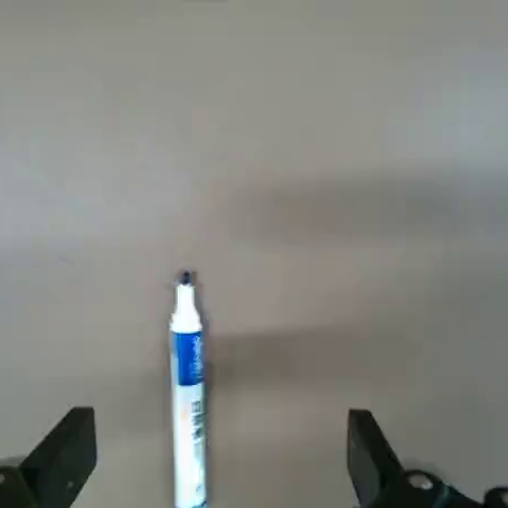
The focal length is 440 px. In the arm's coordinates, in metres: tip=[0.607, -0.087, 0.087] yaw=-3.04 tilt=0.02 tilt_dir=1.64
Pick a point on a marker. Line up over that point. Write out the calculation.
Marker: at (188, 414)
Spot straight below the gripper: (234, 343)
Gap right in the image: about -0.026 m
Gap up in the image: about -0.036 m
Image right, in the arm's axes = (cos(yaw), sin(yaw)) = (cos(-3.04), sin(-3.04)) = (-0.995, -0.101)
Image up, in the arm's axes = (-sin(yaw), cos(yaw)) = (0.101, -0.995)
Move = gap right * image right + gap up * image up = -0.026 * (-0.995, -0.101) + (-0.036) * (0.101, -0.995) = (0.022, 0.038) m
New position = tip + move = (0.607, -0.087) + (0.022, 0.038) = (0.629, -0.049) m
Distance to move = sqrt(0.022^2 + 0.038^2) = 0.044 m
Already lined up (within 0.02 m)? 0.044 >= 0.02, so no
